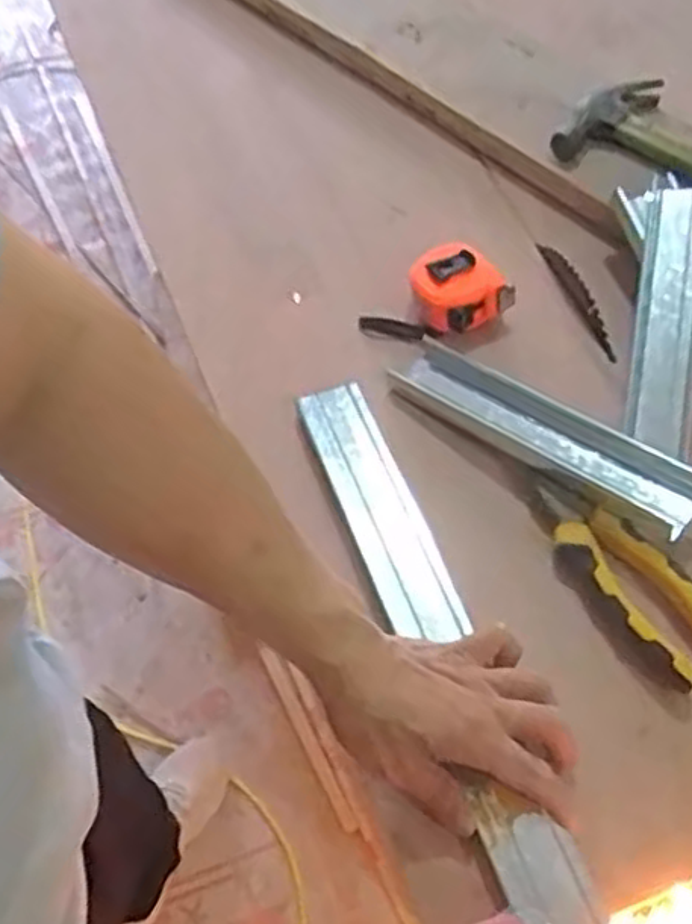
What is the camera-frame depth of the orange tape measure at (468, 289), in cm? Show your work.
Opposite edges: (410, 289), (513, 289)
Physical size parallel to the image plane ≈ 8.3 cm
Size in pixels = 513 − 410 = 103 px
Focal length ≈ 910 px
Depth = focal length × physical size ÷ size in pixels = 910 × 8.3 ÷ 103 = 73.3 cm
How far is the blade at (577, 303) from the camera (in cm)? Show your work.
Opposite edges: (543, 244), (615, 362)
Physical size parallel to the image plane ≈ 11.2 cm
Size in pixels = √((615 − 543)² + (362 − 244)²) = 138 px
Depth = focal length × physical size ÷ size in pixels = 910 × 11.2 ÷ 138 = 73.9 cm
